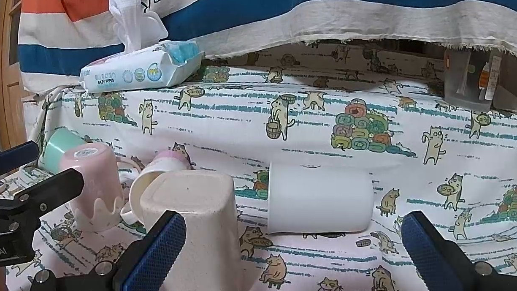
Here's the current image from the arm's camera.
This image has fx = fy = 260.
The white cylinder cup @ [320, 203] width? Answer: 7.2 cm
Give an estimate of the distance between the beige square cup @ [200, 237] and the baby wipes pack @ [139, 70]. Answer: 28.6 cm
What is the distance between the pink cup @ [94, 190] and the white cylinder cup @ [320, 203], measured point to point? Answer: 25.7 cm
